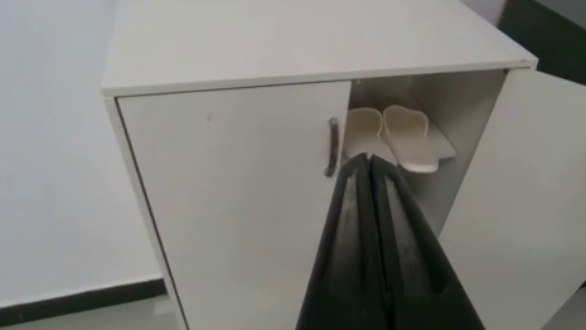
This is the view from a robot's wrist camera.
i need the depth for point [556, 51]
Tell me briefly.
Depth: 63.4 cm.

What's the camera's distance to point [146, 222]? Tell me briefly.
Around 49.5 cm.

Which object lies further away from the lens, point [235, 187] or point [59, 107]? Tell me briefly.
I think point [59, 107].

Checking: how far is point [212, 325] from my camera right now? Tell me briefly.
That's 69.9 cm.

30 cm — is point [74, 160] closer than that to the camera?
No

